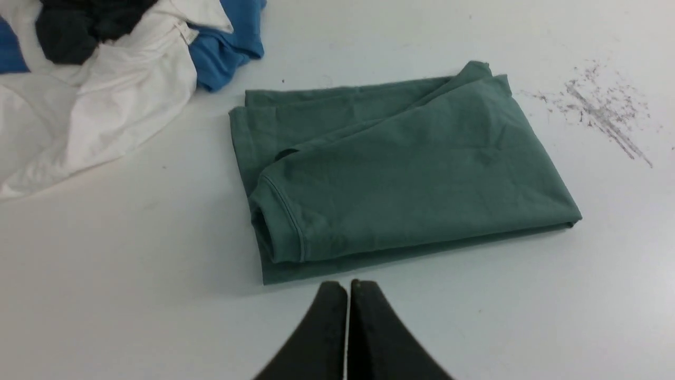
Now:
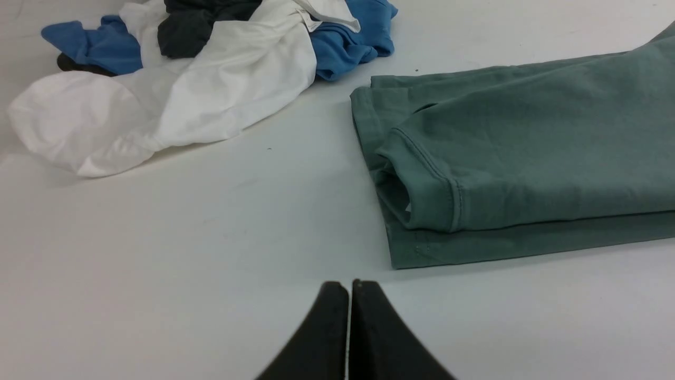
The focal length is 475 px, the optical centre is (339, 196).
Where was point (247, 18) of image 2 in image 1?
[128, 28]
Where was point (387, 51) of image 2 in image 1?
[258, 56]
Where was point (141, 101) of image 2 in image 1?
[35, 110]
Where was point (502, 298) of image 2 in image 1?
hidden
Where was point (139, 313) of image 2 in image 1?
[88, 325]
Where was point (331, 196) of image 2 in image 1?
[219, 218]
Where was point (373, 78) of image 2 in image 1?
[247, 93]
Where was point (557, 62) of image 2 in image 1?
[389, 84]
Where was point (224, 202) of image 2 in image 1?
[135, 224]
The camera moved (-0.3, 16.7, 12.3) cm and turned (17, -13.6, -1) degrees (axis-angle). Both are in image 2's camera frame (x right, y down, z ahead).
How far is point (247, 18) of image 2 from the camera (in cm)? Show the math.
Match in image 1: (128, 28)
Lens distortion: small
Corrected for the turn = (128, 28) rotated by (-17, 13.6, 1) degrees = (262, 180)
Disparity in y = 180 − 18 = 162 px
Pixels from centre = 180 − 196 = -16 px
Depth = (focal length × move down − pixels from centre × move ahead) ÷ disparity = (475 × 16.7 − (-16) × 12.3) ÷ 162 = (7932.5 − (-196.8)) ÷ 162 = 8129.3 ÷ 162 = 50.2 cm
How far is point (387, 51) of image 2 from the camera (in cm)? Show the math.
Match in image 1: (258, 56)
Lens distortion: small
Corrected for the turn = (258, 56) rotated by (-17, 13.6, 1) degrees = (374, 202)
Disparity in y = 202 − 51 = 151 px
Pixels from centre = 202 − 196 = 6 px
Depth = (focal length × move down − pixels from centre × move ahead) ÷ disparity = (475 × 16.7 − 6 × 12.3) ÷ 151 = (7932.5 − 73.8) ÷ 151 = 7858.7 ÷ 151 = 52.0 cm
